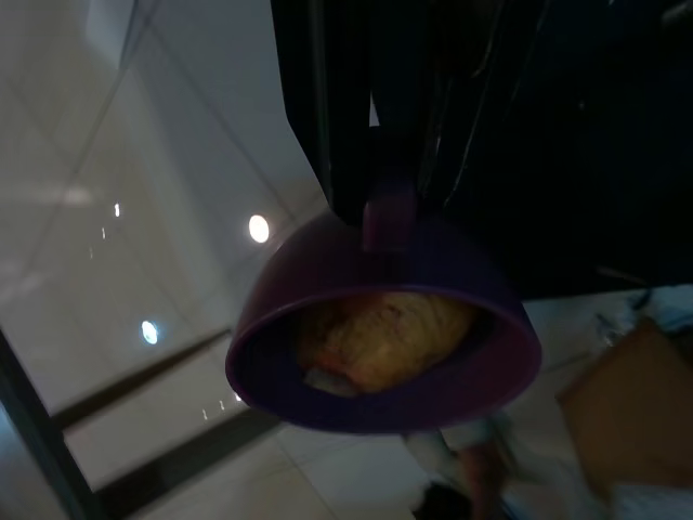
- camera to the food seen at (x=379, y=338) distance pls
(in inches)
= 5.8
- Note to self: check how much farther the point at (x=144, y=33) is from the camera than the point at (x=456, y=263). (in inches)
= 37.0
- Tell me: the point at (x=415, y=326) or the point at (x=472, y=466), which is nearer the camera?
= point at (x=415, y=326)
